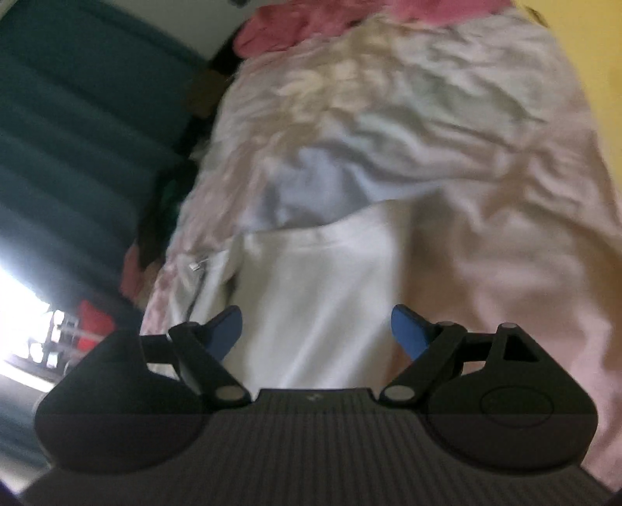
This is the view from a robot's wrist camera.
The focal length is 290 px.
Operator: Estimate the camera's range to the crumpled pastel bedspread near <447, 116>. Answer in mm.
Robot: ~237 millimetres
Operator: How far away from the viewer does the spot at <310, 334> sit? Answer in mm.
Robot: ~252 millimetres
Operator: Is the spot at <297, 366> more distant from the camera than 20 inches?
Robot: no
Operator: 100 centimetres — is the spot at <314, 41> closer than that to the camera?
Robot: yes
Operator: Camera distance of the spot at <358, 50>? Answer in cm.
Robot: ~38.5 centimetres
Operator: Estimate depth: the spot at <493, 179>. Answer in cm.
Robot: ~18.6 centimetres
